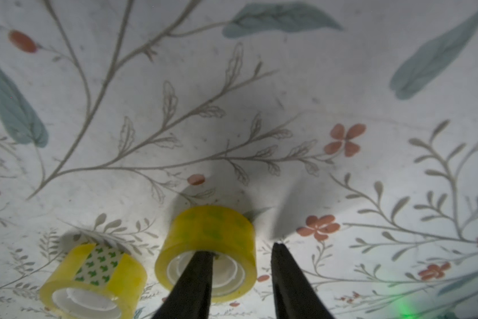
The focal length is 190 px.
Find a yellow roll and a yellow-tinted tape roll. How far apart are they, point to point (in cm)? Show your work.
Yellow roll: pixel (95, 285), depth ≈ 9.7 cm
Yellow-tinted tape roll: pixel (207, 227), depth ≈ 8.5 cm
Offset in the image plane ≈ 6.7 cm
Depth offset = 9.7 - 8.5 = 1.2 cm
Distance = √(offset in the image plane² + depth offset²) = √(6.7² + 1.2²) = 6.8 cm
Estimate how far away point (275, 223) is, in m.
0.098
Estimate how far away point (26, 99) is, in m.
0.072
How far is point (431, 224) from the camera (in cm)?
9.5
